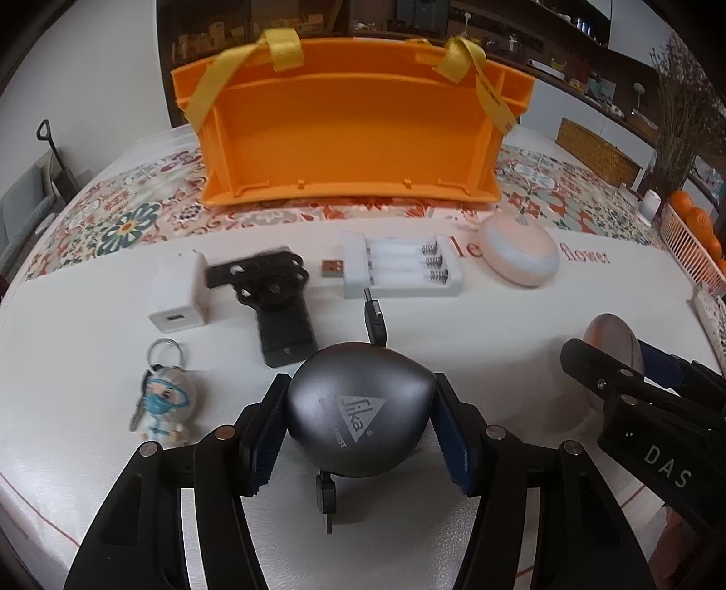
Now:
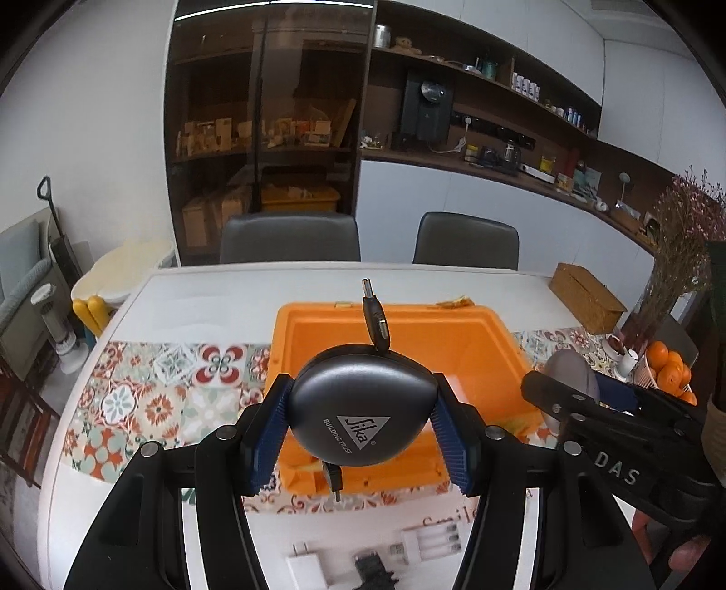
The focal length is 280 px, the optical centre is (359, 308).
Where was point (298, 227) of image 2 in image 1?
hidden
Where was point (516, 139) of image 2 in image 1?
[520, 37]
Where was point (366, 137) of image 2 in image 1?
[359, 23]
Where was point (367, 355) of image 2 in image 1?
on the gripper
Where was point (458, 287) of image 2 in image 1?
hidden
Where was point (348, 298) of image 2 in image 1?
hidden
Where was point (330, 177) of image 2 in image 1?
hidden
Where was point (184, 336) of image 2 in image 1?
[160, 156]
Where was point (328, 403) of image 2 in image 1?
moved
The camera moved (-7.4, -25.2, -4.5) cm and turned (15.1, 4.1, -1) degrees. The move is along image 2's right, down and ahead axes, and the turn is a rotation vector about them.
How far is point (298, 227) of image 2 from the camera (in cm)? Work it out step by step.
Same point in image 1: hidden, so can't triangulate
Depth by eye ≈ 70.3 cm
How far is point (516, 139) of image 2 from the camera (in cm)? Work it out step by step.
Same point in image 1: (520, 37)
Lens distortion: too large to triangulate
Depth by eye ≈ 134.4 cm
